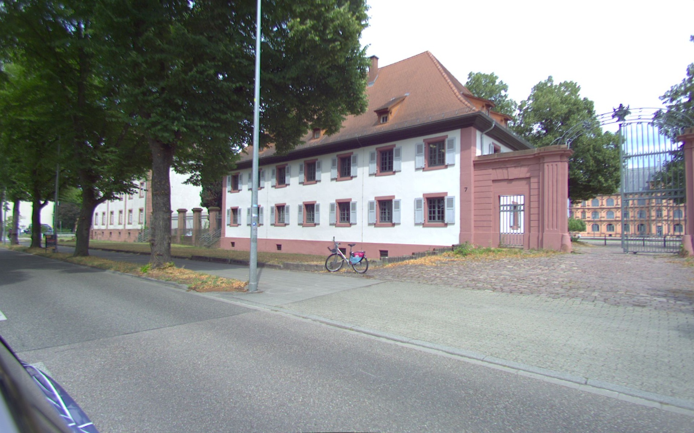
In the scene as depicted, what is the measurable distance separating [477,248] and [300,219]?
12691 millimetres

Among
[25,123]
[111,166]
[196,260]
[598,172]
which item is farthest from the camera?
[598,172]

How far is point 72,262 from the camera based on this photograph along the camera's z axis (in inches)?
661

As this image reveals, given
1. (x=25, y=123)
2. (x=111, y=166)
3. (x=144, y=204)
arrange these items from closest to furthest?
(x=111, y=166) < (x=25, y=123) < (x=144, y=204)

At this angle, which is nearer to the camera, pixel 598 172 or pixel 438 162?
pixel 438 162

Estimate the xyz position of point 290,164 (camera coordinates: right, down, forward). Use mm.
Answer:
(-3823, -3693, 26869)

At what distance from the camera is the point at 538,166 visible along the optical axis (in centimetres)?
1602

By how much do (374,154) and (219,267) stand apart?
11657 millimetres

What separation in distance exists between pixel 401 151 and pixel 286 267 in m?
10.7

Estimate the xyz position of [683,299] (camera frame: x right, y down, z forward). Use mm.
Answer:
(6571, 1574, 6937)

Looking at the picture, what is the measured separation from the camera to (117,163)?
18.8 m

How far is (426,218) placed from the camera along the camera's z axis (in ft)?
63.2

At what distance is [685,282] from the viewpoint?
8485 millimetres

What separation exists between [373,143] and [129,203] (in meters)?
40.6

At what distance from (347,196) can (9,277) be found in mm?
16197

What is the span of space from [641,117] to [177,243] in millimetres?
38759

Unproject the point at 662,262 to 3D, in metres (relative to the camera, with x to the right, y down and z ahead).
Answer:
(10.68, 1.52, 12.02)

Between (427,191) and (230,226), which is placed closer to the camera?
(427,191)

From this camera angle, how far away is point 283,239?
27.0 metres

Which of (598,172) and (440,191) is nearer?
(440,191)

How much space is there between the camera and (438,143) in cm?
1925

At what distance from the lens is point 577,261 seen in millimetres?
12408

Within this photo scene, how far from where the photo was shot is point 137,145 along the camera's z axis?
1915 cm
